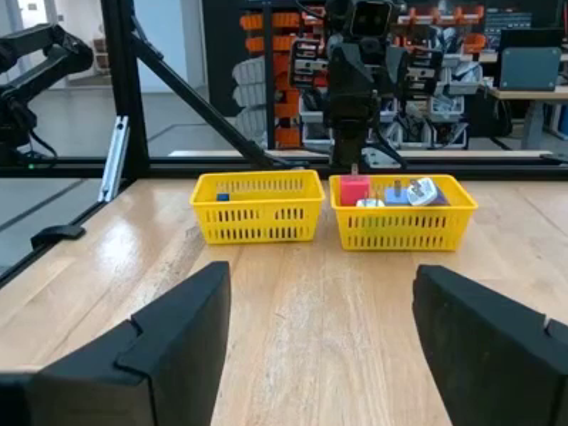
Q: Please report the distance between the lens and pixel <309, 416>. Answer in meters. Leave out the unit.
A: 0.301
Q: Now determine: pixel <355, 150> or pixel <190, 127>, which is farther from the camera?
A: pixel <190, 127>
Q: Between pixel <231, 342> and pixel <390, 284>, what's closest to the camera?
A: pixel <231, 342>
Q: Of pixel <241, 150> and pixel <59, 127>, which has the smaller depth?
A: pixel <241, 150>
